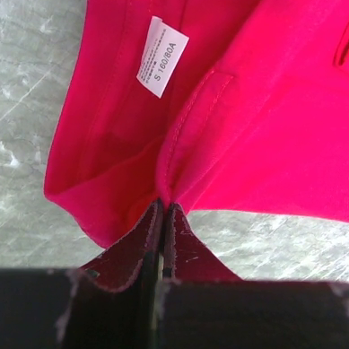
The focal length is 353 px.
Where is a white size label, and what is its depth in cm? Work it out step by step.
Location: (163, 56)
Endpoints: (142, 85), (171, 27)
Apparent size = √((171 − 142)² + (85 − 27)²) = 65 px
True size ≈ 2.9 cm
Distance = focal length × true size / apparent size = 353 × 2.9 / 65 = 15.7 cm
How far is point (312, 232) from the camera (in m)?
0.294
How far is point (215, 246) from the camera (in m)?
0.264
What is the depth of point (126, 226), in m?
0.172
